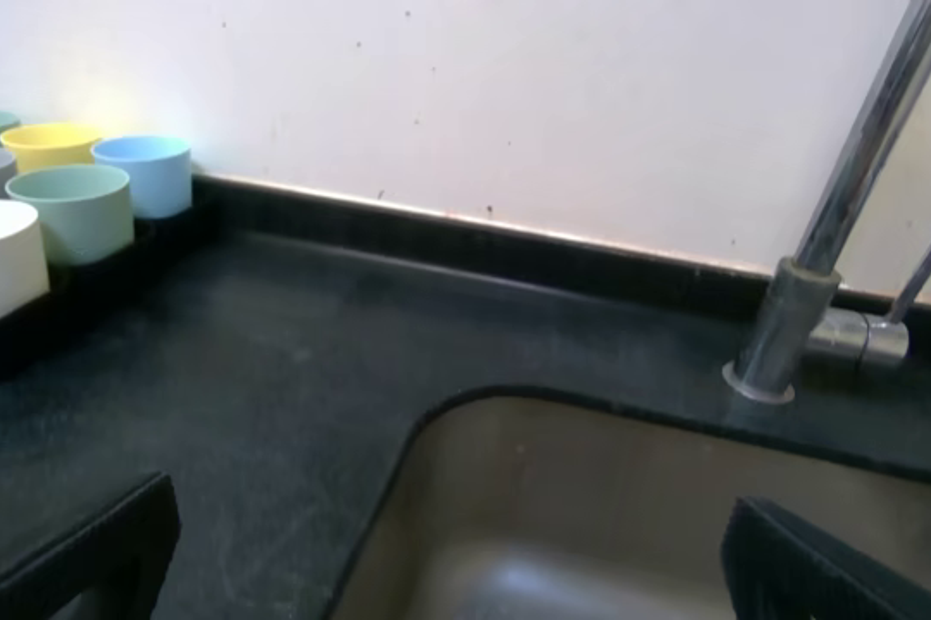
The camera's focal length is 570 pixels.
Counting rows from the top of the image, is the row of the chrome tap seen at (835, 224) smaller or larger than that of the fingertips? smaller
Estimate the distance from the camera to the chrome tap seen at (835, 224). 337 millimetres
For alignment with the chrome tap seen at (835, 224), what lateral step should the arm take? 226 millimetres right
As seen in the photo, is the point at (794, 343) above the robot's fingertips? yes
